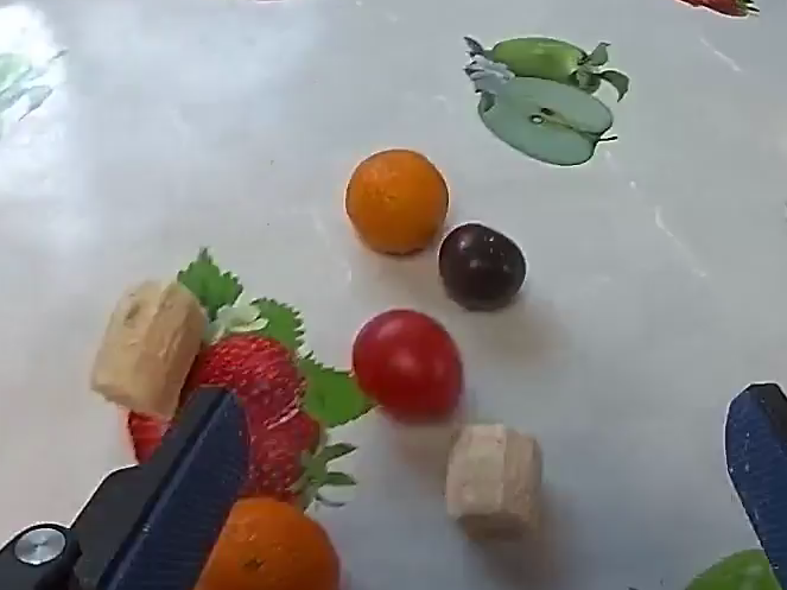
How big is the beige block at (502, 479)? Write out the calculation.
Physical size ~ 2.4 cm
Opposite edges: (446, 479), (540, 479)
Size in pixels = 540 - 446 = 94 px
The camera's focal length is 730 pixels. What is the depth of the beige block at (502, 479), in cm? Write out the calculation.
Depth = focal length * physical size / size in pixels = 730 * 2.4 / 94 = 18.6 cm
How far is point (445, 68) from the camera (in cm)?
32.9
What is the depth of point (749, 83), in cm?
36.1
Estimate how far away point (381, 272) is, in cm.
24.4
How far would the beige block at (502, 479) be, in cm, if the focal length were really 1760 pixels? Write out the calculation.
Depth = focal length * physical size / size in pixels = 1760 * 2.4 / 94 = 44.9 cm
